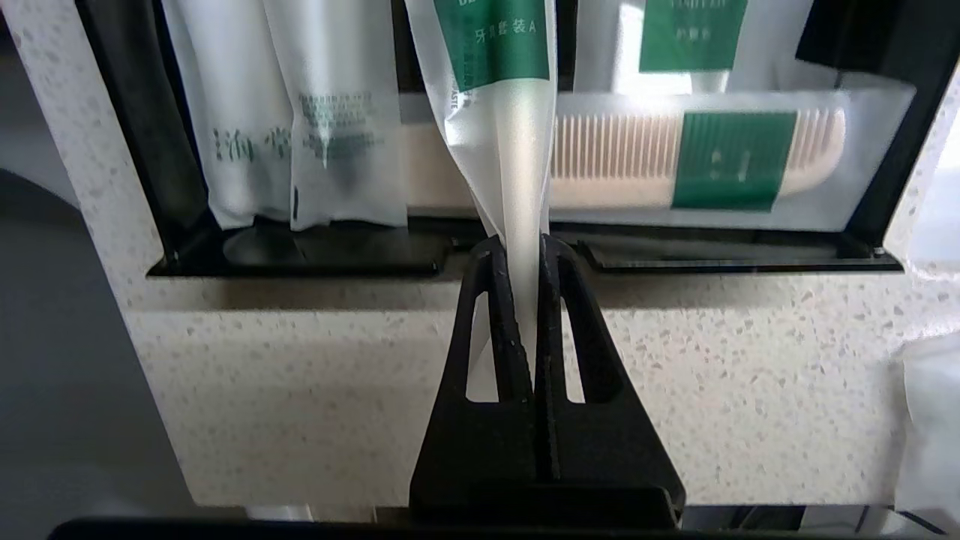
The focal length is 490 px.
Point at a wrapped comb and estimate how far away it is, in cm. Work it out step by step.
Location: (698, 162)
Endpoints: (730, 226), (732, 92)
Size in the image = sqrt((732 - 730)**2 + (226 - 92)**2) = 134 px
Actual size ~ 3.8 cm
Distance from the camera = focal length * actual size / size in the image = 490 * 3.8 / 134 = 13.9 cm
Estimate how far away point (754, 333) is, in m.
0.201
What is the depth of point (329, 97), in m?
0.129
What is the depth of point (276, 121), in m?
0.141
